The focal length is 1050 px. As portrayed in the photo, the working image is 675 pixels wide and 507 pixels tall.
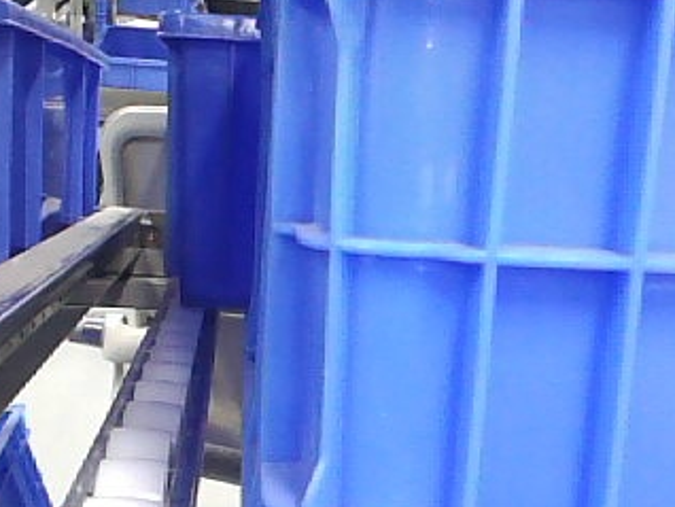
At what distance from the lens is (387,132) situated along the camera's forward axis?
20.6 cm

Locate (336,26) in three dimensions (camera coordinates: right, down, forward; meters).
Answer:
(0.000, -0.042, 0.199)

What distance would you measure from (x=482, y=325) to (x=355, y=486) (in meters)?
0.04

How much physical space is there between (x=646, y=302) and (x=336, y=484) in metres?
0.07

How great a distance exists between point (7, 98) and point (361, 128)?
45.7 cm

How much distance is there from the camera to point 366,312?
214 millimetres

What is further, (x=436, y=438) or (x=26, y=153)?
(x=26, y=153)

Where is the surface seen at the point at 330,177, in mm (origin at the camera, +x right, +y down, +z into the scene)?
(-1, -15, 209)

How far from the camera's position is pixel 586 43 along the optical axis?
20.5cm

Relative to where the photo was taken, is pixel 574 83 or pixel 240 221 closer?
pixel 574 83

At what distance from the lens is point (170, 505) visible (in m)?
0.34

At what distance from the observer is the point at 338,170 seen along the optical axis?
0.673 feet

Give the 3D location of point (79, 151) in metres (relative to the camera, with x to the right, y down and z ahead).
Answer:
(-0.210, -0.083, 0.858)

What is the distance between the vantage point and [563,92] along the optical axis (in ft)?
0.68

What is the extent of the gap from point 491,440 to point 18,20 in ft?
1.54

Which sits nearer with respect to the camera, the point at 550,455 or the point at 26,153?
the point at 550,455

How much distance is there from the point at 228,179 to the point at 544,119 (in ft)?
1.42

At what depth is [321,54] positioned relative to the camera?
0.21 metres

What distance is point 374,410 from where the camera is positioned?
21.8 centimetres

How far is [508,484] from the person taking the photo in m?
0.22

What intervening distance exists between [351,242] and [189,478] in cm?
19.3
